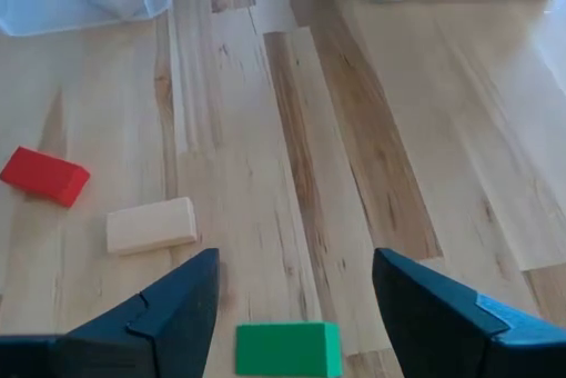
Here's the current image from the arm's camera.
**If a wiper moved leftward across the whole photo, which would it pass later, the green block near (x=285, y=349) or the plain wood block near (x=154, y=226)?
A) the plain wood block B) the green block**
A

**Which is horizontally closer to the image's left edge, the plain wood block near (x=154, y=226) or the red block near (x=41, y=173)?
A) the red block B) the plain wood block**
A

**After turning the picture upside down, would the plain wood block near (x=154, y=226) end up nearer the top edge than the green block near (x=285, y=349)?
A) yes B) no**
B

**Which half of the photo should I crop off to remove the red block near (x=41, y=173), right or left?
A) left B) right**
A

